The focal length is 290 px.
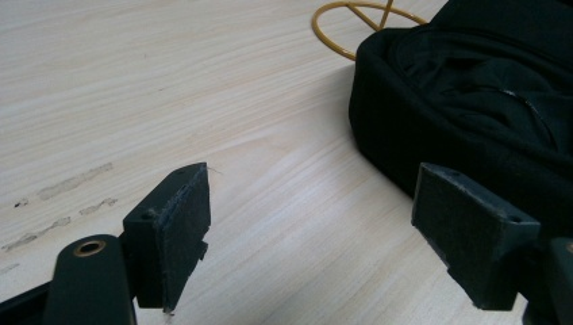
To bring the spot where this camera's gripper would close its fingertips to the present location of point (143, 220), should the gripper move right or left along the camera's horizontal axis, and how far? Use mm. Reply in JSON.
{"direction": "left", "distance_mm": 42}

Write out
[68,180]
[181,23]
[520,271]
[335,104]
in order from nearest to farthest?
[520,271] → [68,180] → [335,104] → [181,23]

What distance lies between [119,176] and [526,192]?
0.228 metres

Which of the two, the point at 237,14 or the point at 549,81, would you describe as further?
the point at 237,14

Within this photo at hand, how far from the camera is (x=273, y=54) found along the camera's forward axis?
0.962 ft

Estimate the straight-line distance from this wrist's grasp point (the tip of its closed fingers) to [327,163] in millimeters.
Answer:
97

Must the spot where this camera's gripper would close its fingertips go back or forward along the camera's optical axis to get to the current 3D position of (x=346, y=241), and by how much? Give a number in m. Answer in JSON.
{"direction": "forward", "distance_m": 0.057}

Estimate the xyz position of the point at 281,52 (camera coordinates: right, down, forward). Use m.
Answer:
(-0.005, -0.113, 0.299)

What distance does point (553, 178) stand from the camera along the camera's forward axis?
14.3 cm

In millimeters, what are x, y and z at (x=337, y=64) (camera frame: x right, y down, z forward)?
(51, -99, 296)

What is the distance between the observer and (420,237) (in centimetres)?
17.8

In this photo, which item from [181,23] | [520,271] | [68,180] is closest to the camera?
[520,271]

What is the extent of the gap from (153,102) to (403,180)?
0.194 meters

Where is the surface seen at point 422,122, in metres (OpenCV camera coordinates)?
(0.079, -0.023, 0.170)

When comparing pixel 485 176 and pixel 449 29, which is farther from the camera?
pixel 449 29

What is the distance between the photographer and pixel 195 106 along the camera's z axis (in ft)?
0.757

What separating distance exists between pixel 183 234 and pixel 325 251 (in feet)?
0.346

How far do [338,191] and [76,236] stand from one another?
0.500ft

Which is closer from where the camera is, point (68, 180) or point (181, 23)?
point (68, 180)

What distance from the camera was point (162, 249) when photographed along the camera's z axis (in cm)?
6.6

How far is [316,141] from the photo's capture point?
22.1 centimetres

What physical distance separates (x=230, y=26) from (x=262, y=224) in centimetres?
24.2

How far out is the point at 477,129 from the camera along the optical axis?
15.9 cm

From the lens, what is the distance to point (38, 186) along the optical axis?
6.75 inches

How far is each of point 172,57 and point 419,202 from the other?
0.254 metres

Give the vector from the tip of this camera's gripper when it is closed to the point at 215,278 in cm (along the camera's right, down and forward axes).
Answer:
(-4.6, 5.1, 3.6)

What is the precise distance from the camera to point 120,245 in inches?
2.55
